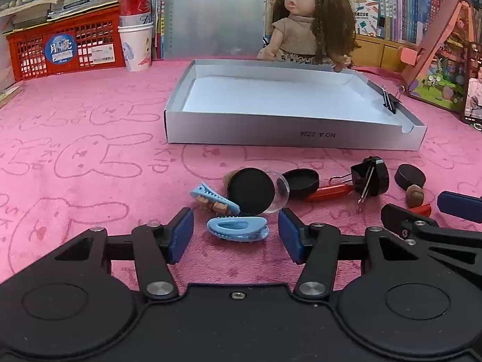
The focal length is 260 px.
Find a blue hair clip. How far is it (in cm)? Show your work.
Pixel: (238, 228)
Edges: (207, 229), (268, 229)
Size in the image = 268 - 207 = 61 px
True size ≈ 4.0 cm
Distance = focal length × true size / size in the image = 260 × 4.0 / 61 = 17.0 cm
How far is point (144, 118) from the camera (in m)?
0.310
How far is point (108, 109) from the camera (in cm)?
33.1
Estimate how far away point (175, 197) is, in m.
0.198
